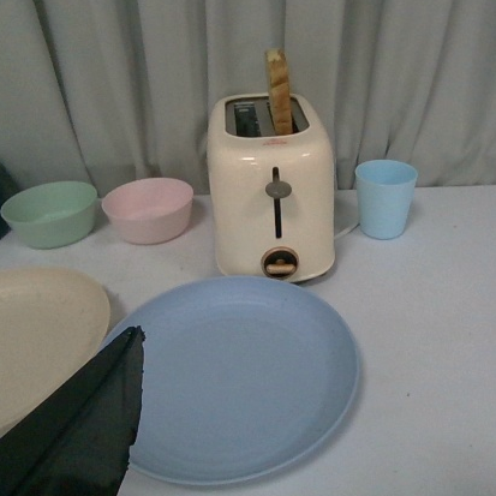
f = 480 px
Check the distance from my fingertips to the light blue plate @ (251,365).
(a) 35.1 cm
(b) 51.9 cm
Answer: a
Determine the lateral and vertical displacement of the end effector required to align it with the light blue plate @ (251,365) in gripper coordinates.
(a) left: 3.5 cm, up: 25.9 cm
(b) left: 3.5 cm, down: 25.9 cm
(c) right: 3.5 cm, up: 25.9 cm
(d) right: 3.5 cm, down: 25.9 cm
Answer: b
